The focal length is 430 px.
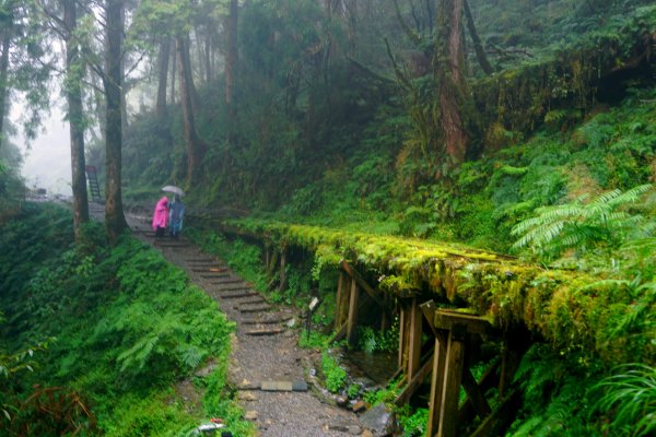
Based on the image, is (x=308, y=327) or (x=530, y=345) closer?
(x=530, y=345)

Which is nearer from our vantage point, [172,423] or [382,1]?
[172,423]

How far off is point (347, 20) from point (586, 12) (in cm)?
868

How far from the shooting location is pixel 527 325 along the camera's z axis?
404cm

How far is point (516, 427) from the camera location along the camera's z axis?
15.4 ft

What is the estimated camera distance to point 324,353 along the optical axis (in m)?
9.52

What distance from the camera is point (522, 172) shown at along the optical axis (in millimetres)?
9930

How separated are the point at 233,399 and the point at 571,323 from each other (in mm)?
5912

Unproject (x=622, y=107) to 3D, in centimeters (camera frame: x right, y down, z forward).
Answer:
(691, -260, 1015)

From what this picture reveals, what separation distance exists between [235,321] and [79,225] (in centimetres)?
1055

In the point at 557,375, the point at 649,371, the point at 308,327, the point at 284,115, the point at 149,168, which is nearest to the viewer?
the point at 649,371

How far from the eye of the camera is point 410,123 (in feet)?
52.3

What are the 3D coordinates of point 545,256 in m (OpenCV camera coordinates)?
(2.85, 0.50, 5.69)

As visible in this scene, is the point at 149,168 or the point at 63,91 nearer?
the point at 63,91

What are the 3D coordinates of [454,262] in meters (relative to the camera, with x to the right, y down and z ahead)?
(1.63, 0.57, 5.59)

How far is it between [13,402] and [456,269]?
10.3 metres

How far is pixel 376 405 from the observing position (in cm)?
702

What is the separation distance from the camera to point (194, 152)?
24.5 m

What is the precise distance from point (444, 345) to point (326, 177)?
12907mm

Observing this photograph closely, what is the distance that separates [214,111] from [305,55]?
33.7 feet

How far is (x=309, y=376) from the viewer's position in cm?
859

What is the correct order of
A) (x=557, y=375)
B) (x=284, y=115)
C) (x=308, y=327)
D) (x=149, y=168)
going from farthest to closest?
(x=149, y=168), (x=284, y=115), (x=308, y=327), (x=557, y=375)

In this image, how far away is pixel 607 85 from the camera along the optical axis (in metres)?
10.9
